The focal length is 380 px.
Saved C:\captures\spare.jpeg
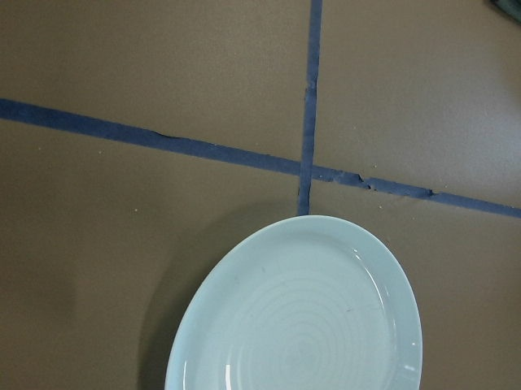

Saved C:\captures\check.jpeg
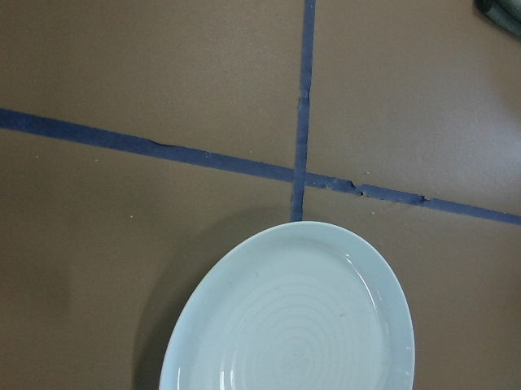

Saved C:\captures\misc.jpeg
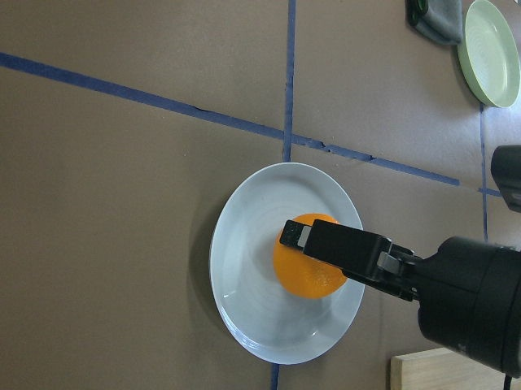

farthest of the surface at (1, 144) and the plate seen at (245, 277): The plate seen at (245, 277)
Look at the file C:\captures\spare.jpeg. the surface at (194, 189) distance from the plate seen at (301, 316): 11.0cm
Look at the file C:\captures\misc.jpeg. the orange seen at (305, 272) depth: 33.8cm
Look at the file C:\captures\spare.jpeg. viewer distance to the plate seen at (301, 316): 25.2cm
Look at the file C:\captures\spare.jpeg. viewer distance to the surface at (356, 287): 27.4cm
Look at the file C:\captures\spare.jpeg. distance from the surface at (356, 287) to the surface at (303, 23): 19.4cm
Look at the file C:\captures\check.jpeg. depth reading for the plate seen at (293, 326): 25.4cm
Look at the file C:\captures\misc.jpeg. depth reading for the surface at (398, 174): 49.3cm
